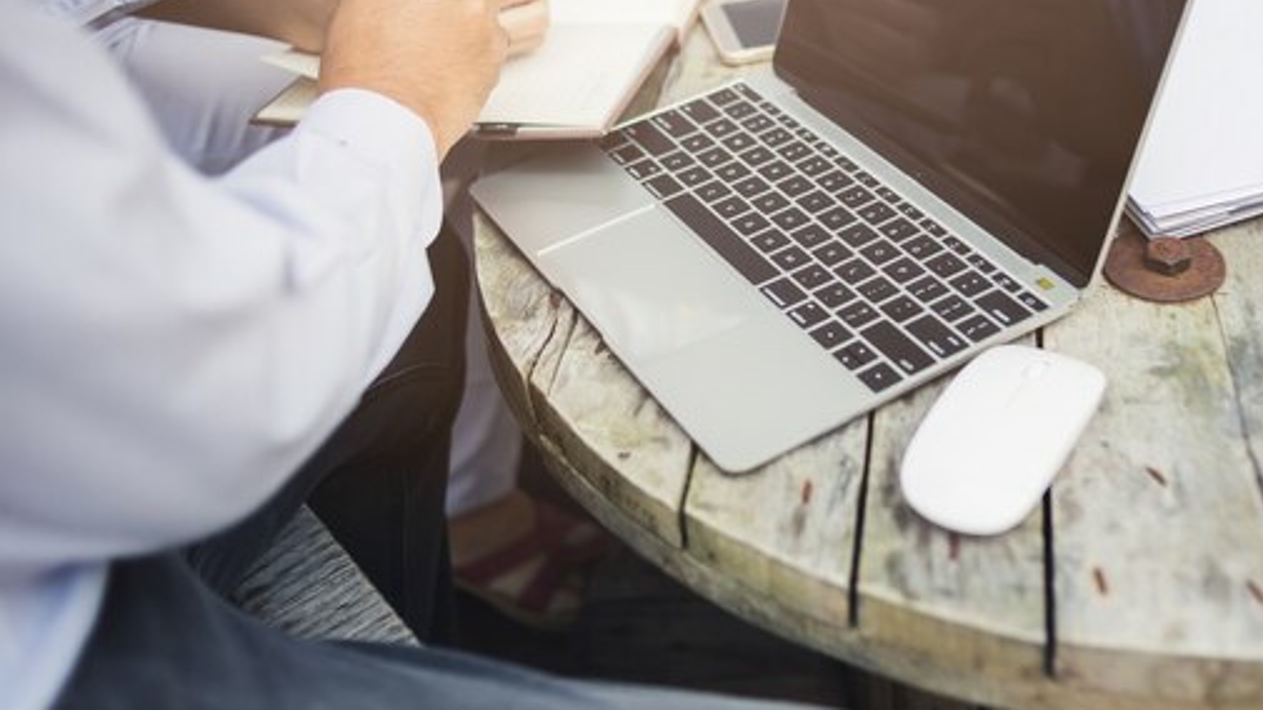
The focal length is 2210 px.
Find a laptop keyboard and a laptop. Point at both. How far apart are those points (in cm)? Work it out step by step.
Laptop keyboard: at (819, 233), depth: about 107.3 cm
Laptop: at (884, 131), depth: about 113.1 cm
Gap across the image: about 6.2 cm
Depth gap = 113.1 - 107.3 = 5.8 cm
Total distance = sqrt(gap across the image^2 + depth gap^2) = sqrt(6.2^2 + 5.8^2) = 8.5 cm
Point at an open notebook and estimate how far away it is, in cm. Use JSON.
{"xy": [581, 36], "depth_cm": 122.0}
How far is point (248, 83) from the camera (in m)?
1.345
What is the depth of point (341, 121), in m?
0.969
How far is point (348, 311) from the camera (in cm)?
89.5
